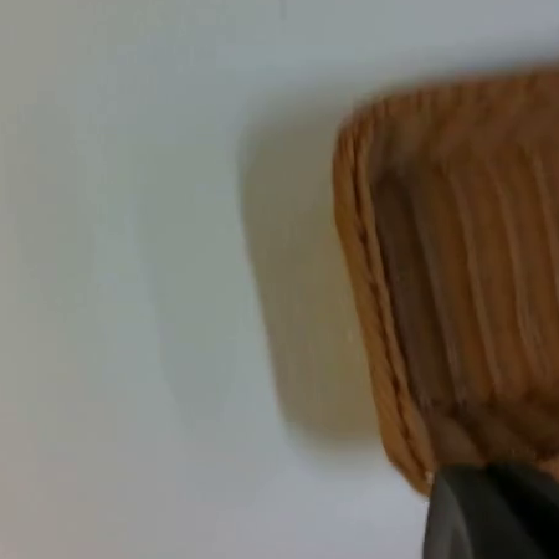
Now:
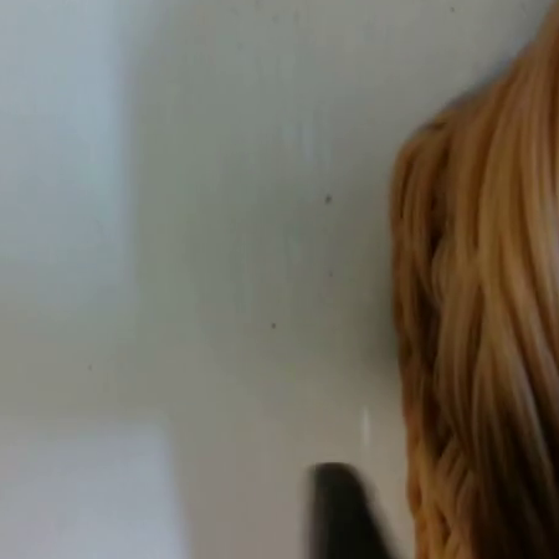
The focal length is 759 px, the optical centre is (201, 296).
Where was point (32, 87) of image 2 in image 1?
[230, 166]
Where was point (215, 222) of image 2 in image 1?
[293, 210]
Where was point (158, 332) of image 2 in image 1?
[274, 251]
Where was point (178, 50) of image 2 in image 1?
[277, 152]
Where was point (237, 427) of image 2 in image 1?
[307, 291]
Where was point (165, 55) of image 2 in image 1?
[273, 154]
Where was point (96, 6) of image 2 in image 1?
[250, 140]
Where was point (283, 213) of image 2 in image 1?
[319, 207]
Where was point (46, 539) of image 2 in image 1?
[234, 331]
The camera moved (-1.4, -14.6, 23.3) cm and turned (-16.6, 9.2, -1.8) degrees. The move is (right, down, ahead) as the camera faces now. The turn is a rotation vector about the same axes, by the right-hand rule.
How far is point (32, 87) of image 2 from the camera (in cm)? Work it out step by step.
Same point in image 1: (230, 166)
Lens distortion: small
With the camera's turn undone = (230, 166) rotated by (16.6, -9.2, 1.8) degrees = (112, -83)
Disparity in y = -83 - 87 = -170 px
Pixels from centre = -83 - 296 = -379 px
Depth = (focal length × move down - pixels from centre × move ahead) / disparity = (759 × (-14.6) - (-379) × 23.3) / (-170) = (-11081.4 - (-8830.7)) / (-170) = -2250.7 / (-170) = 13.2 cm
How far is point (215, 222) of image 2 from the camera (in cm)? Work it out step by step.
Same point in image 1: (293, 210)
Lens distortion: small
With the camera's turn undone = (293, 210) rotated by (16.6, -9.2, 1.8) degrees = (179, -25)
Disparity in y = -25 - 222 = -247 px
Pixels from centre = -25 - 296 = -321 px
Depth = (focal length × move down - pixels from centre × move ahead) / disparity = (759 × (-14.6) - (-321) × 23.3) / (-247) = (-11081.4 - (-7479.3)) / (-247) = -3602.1 / (-247) = 14.6 cm
